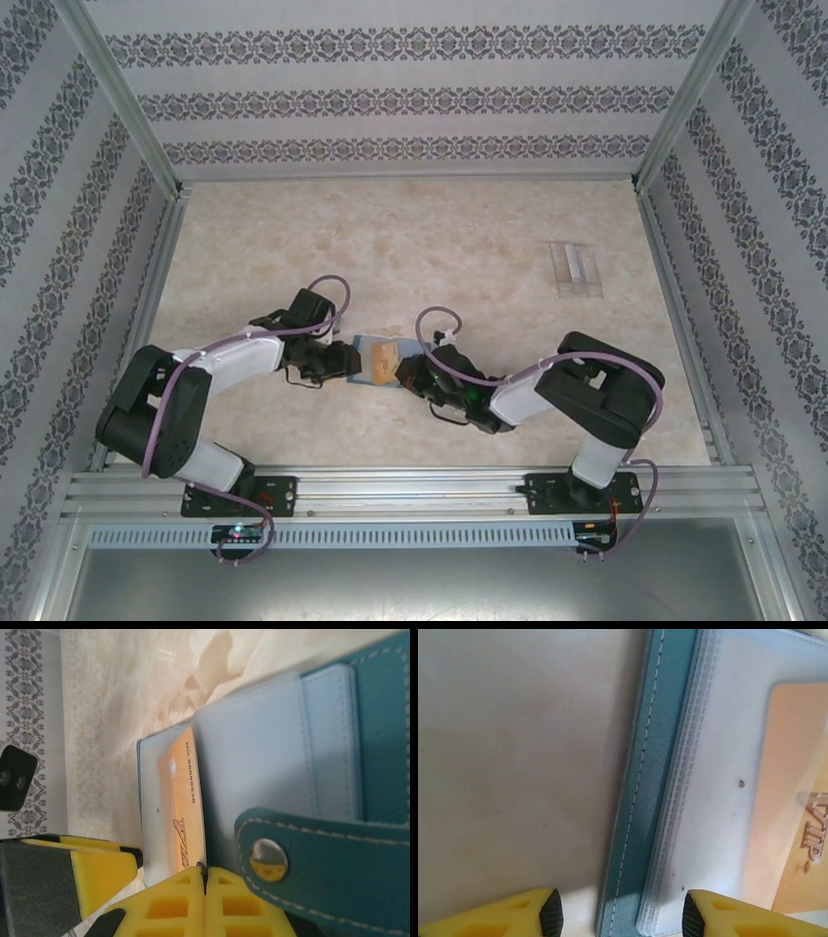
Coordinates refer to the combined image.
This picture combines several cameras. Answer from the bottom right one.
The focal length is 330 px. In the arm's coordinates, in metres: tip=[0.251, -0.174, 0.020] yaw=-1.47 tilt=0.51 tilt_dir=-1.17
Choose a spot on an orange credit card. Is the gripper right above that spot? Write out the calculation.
Orange credit card: at (823, 815)
Going straight down, the gripper lands at: (618, 899)
Error right in the image ≈ 0.074 m
Error up in the image ≈ 0.017 m
Image right, in the arm's axes = (cos(yaw), sin(yaw)) = (cos(-1.47), sin(-1.47)) = (0.101, -0.995)
Image up, in the arm's axes = (-sin(yaw), cos(yaw)) = (0.995, 0.101)
Move = error right × image right + error up × image up = 0.074 × (0.101, -0.995) + 0.017 × (0.995, 0.101) = (0.024, -0.072) m
New position = tip + move = (0.251, -0.174) + (0.024, -0.072) = (0.275, -0.246) m
Length of the move = √(0.024² + (-0.072)²) = 0.076 m
Lined up (within 0.02 m)? 0.076 ≥ 0.02, so no
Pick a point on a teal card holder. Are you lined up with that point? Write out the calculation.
Teal card holder: at (637, 790)
Going straight down, the gripper lands at: (618, 899)
Error right in the image ≈ 0.004 m
Error up in the image ≈ 0.034 m
Image right, in the arm's axes = (cos(yaw), sin(yaw)) = (cos(-1.47), sin(-1.47)) = (0.101, -0.995)
Image up, in the arm's axes = (-sin(yaw), cos(yaw)) = (0.995, 0.101)
Move = error right × image right + error up × image up = 0.004 × (0.101, -0.995) + 0.034 × (0.995, 0.101) = (0.034, -0.001) m
New position = tip + move = (0.251, -0.174) + (0.034, -0.001) = (0.285, -0.175) m
Length of the move = √(0.034² + (-0.001)²) = 0.034 m
Lined up (within 0.02 m)? 0.034 ≥ 0.02, so no
